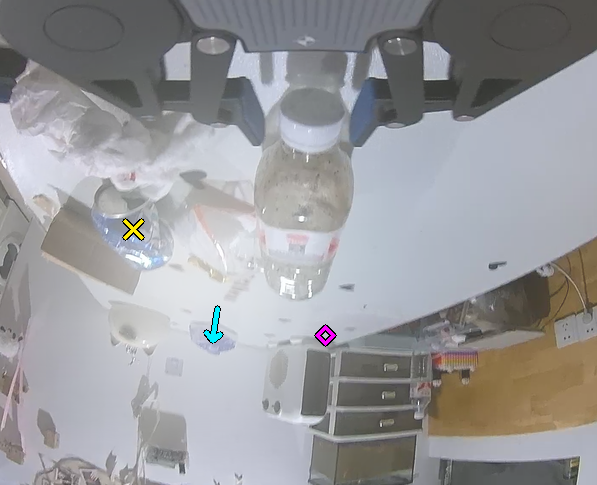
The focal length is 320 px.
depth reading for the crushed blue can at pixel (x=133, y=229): 24.0 cm
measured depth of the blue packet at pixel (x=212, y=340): 76.1 cm
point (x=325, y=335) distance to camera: 77.6 cm
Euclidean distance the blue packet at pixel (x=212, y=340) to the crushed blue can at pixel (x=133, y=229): 58.7 cm
